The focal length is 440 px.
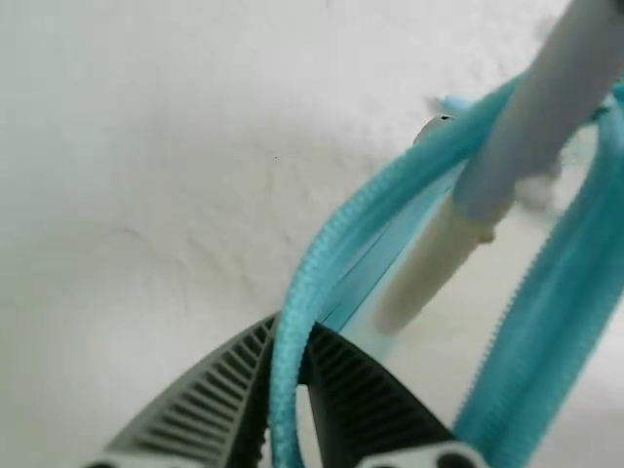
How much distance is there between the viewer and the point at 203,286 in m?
0.293

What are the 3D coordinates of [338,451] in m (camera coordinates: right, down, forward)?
(0.005, 0.043, 0.087)

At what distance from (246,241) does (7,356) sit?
17.7 cm

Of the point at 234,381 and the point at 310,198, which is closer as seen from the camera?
the point at 234,381

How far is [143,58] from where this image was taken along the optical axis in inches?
12.06

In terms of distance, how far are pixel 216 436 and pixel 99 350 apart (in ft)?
0.804

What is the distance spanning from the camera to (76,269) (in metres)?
0.297

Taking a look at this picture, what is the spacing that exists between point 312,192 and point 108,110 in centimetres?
15.2

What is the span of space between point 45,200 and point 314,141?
0.188m

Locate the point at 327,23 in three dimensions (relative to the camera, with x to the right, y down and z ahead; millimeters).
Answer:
(9, -144, 301)

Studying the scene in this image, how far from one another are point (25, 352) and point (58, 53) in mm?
207

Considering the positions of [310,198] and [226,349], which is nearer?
[226,349]

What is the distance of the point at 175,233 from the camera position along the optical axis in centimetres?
29.6

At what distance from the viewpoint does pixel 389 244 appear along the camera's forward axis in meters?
0.270

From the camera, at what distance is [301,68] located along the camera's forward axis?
0.300m

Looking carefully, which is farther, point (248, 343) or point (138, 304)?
point (138, 304)

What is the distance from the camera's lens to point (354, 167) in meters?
0.294

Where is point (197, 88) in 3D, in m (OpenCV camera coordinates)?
(-0.080, -0.101, 0.303)

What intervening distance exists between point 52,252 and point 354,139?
218 mm

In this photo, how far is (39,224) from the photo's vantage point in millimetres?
301

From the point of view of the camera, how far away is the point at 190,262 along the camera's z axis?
294 millimetres
